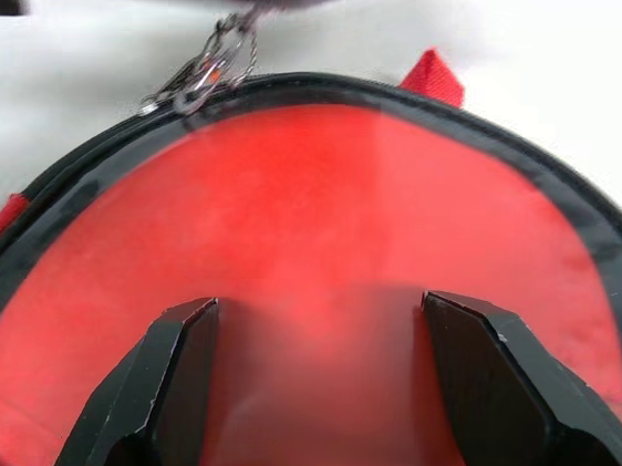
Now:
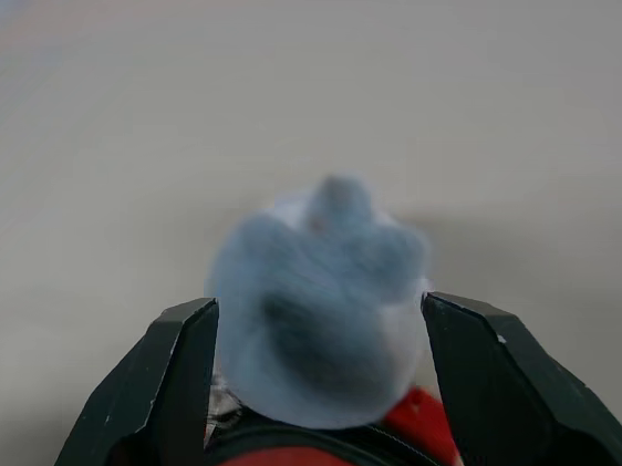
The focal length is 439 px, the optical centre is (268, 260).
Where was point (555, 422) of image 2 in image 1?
on the gripper
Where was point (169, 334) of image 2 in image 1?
on the gripper
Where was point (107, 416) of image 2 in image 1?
on the gripper
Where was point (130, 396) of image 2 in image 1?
on the gripper
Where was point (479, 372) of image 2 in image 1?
on the gripper
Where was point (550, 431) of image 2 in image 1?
on the gripper
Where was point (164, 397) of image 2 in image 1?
on the gripper
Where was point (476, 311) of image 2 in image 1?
on the gripper
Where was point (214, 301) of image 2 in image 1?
on the gripper
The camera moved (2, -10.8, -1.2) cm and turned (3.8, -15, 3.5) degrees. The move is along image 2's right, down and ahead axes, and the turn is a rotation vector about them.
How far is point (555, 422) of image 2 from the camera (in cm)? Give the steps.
In image 1: it moves with the camera, so can't triangulate
Depth: about 6.1 cm
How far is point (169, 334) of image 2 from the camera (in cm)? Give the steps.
In image 1: it moves with the camera, so can't triangulate
Depth: about 7.7 cm
